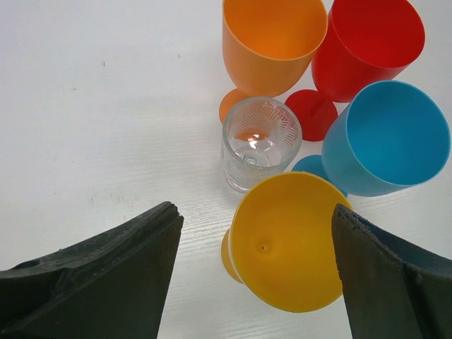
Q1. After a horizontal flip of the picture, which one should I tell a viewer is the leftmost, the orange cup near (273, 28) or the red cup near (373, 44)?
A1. the red cup

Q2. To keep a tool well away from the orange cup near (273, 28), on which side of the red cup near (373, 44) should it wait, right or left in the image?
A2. right

